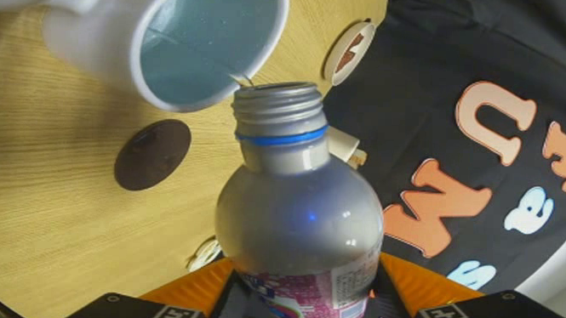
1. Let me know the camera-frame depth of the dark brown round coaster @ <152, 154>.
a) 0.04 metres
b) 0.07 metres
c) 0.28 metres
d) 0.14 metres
c
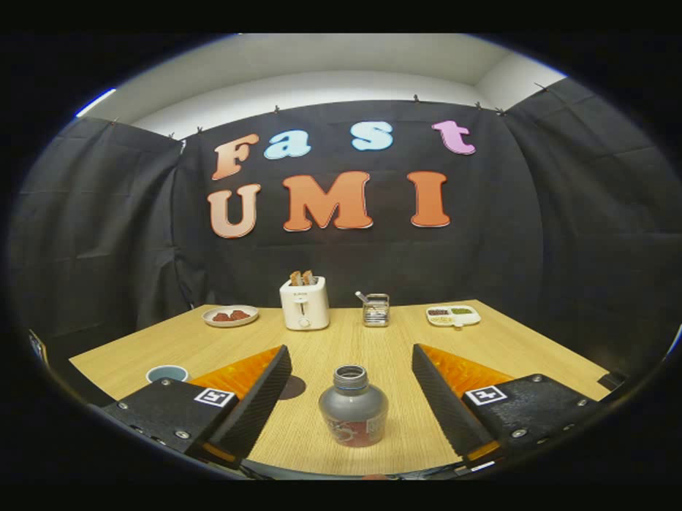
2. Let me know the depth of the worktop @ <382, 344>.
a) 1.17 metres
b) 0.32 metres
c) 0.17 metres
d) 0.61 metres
d
